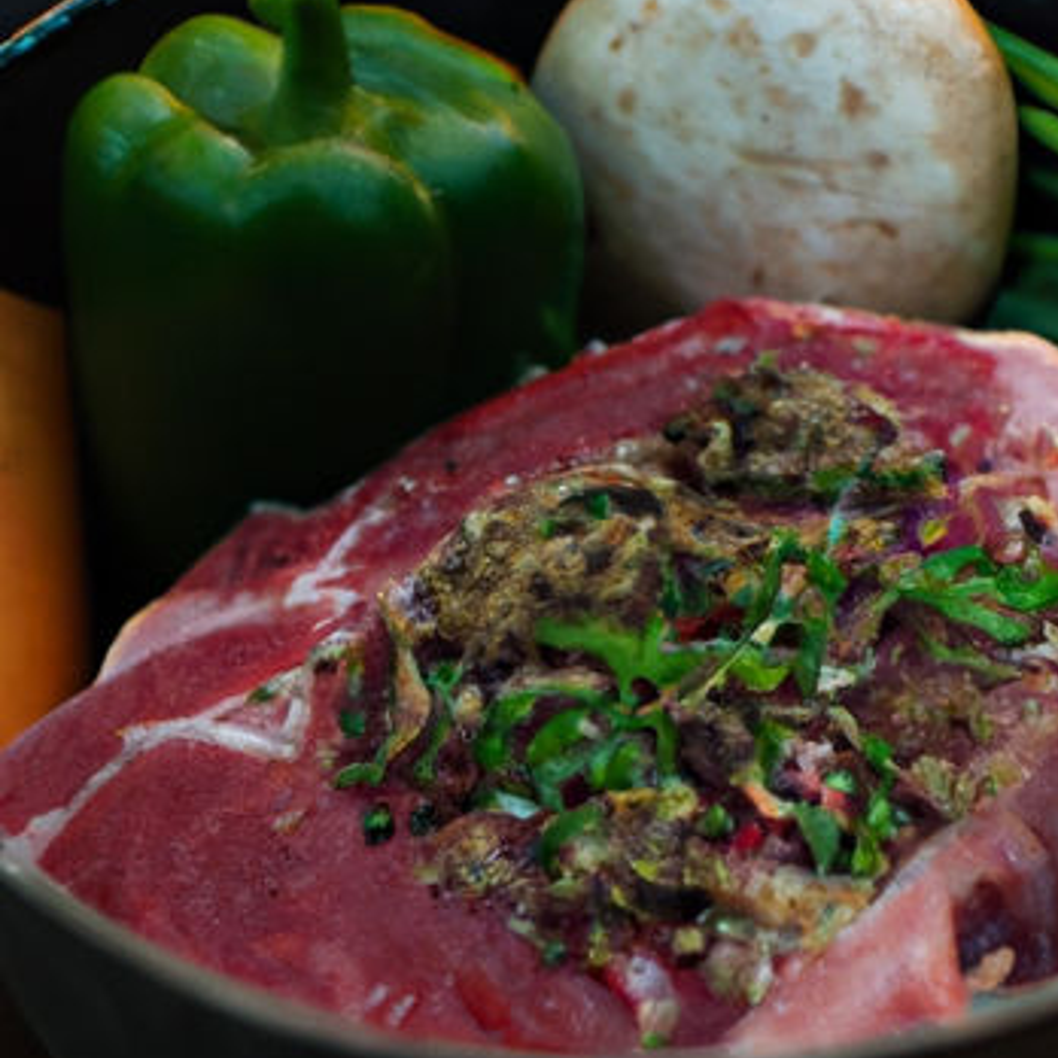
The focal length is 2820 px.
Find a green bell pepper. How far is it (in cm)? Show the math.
Position in the image: (302, 253)
Endpoints: (95, 515), (466, 47)
Size in pixels = √((466 − 95)² + (515 − 47)²) = 597 px
Actual size ≈ 9.7 cm
Depth = focal length × actual size ÷ size in pixels = 2820 × 9.7 ÷ 597 = 45.8 cm
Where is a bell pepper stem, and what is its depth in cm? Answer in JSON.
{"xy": [302, 41], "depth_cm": 43.5}
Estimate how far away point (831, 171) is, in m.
0.491
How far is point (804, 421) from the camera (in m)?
0.433
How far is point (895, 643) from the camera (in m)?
0.402
